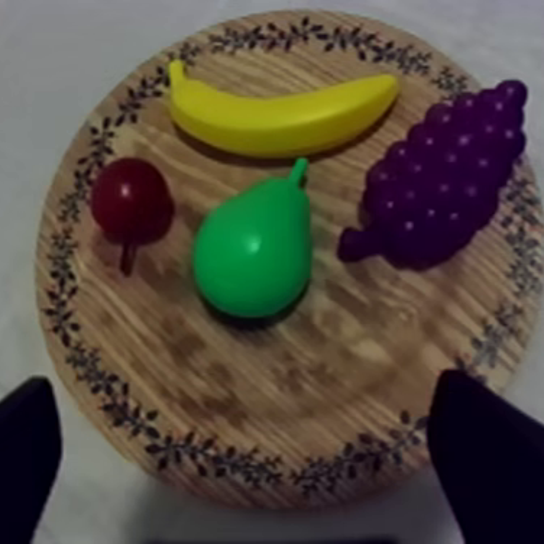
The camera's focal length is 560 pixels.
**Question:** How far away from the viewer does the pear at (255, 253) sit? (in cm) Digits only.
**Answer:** 28.6

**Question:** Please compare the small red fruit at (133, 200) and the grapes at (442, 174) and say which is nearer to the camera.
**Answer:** grapes

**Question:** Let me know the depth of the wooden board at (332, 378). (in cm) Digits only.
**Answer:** 31.8

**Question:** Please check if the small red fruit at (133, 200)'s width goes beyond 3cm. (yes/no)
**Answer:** yes

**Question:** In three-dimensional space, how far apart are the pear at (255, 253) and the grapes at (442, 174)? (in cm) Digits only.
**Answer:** 10.7

